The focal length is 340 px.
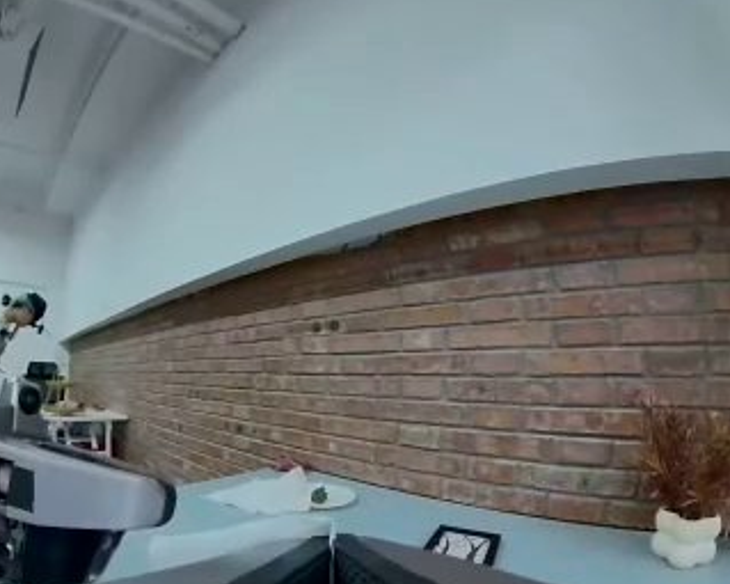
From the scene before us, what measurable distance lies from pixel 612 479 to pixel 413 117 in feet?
2.967

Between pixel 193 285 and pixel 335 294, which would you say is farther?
pixel 193 285

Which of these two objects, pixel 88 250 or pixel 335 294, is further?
pixel 88 250

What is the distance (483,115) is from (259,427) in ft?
3.706

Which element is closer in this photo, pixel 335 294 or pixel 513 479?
pixel 513 479

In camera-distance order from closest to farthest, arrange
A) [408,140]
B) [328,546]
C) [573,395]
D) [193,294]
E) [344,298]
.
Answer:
[328,546] < [573,395] < [408,140] < [344,298] < [193,294]

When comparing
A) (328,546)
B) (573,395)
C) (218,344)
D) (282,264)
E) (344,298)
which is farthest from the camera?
(218,344)

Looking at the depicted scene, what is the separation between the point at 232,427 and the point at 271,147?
1044 millimetres

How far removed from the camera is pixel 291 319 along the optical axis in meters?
1.131

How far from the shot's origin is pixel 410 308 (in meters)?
0.884

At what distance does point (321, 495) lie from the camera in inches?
25.97

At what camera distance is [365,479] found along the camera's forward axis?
832 millimetres

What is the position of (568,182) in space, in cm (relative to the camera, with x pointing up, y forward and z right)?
(22.6, 64.4, 39.6)

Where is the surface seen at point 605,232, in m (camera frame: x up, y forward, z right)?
(0.140, 0.662, 0.494)

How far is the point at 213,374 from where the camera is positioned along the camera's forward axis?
1.347 metres

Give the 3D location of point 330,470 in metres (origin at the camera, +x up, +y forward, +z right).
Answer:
(-0.511, 0.901, -0.094)

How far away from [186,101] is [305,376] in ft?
6.057

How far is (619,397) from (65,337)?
15.253 ft

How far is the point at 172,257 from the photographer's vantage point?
149.8cm

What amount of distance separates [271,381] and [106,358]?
2.203 meters

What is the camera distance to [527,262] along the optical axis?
744mm

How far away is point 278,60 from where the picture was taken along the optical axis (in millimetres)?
1308

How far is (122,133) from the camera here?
8.835 feet
